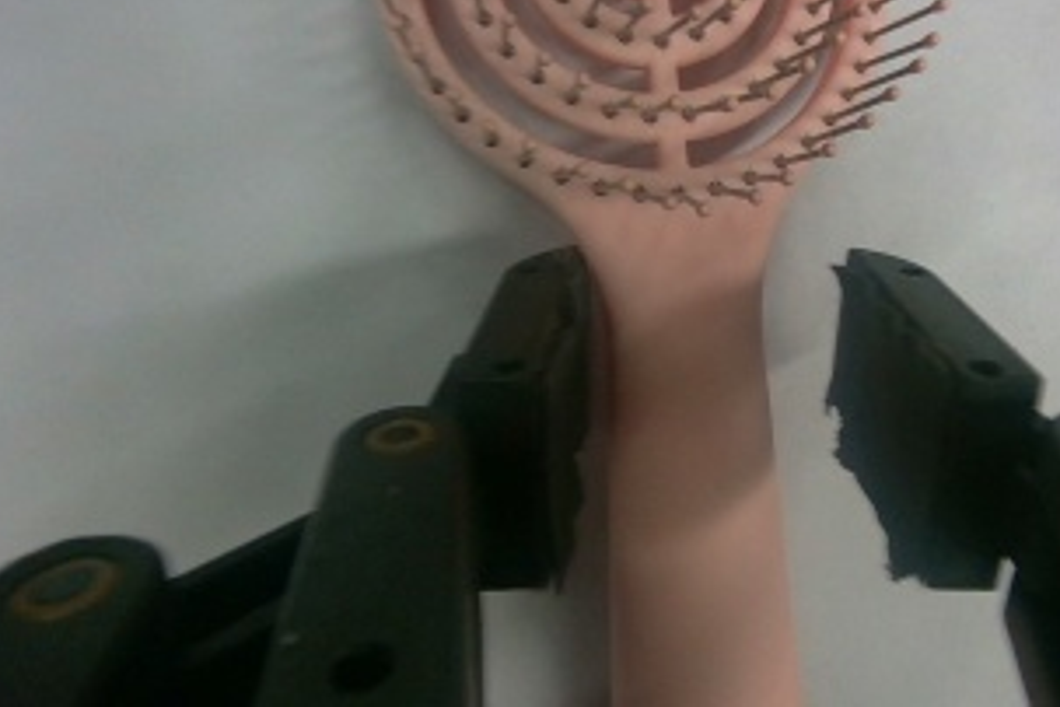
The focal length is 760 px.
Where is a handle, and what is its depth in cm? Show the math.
Position in the image: (690, 442)
Edge pixels: (611, 462), (776, 454)
Span in the image = √((776 - 611)² + (462 - 454)²) = 165 px
Real span ≈ 2.0 cm
Distance from the camera = focal length · real span / span in the image = 760 · 2.0 / 165 = 9.2 cm
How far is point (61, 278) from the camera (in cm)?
10.4
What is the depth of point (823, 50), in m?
0.091
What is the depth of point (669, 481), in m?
0.089
